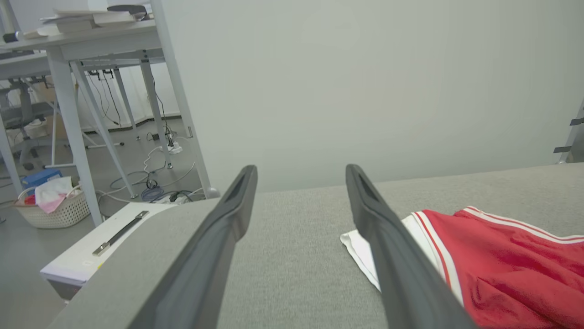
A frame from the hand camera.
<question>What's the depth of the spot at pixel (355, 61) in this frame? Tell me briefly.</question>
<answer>Maybe 57.1 centimetres.</answer>
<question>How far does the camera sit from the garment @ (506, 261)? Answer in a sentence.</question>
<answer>I'd say 23.9 centimetres.</answer>
